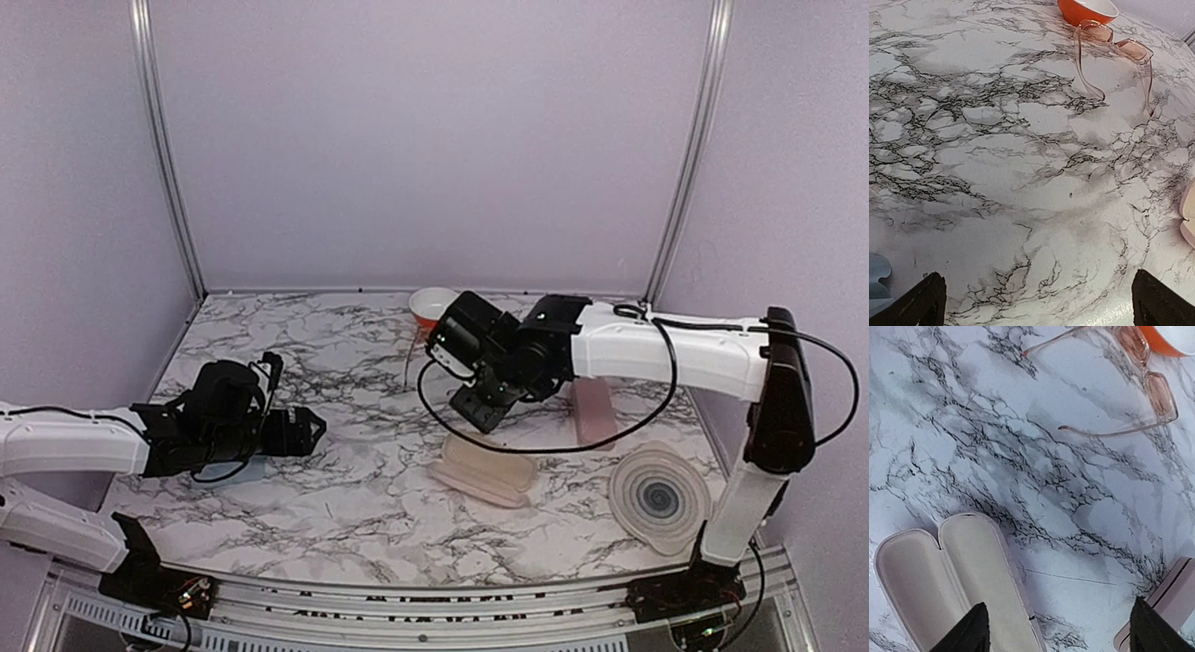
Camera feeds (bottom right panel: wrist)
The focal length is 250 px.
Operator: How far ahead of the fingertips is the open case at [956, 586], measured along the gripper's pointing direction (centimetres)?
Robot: Moving straight along its axis, the tool tip reaches the level of the open case at [956, 586] after 7.6 cm.
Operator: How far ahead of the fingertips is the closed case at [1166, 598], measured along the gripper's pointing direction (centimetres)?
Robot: Moving straight along its axis, the tool tip reaches the level of the closed case at [1166, 598] after 12.0 cm.
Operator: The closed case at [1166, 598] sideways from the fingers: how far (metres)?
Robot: The side-to-side move that centers the gripper on the closed case at [1166, 598] is 0.137 m to the right.
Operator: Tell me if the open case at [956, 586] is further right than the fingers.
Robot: No
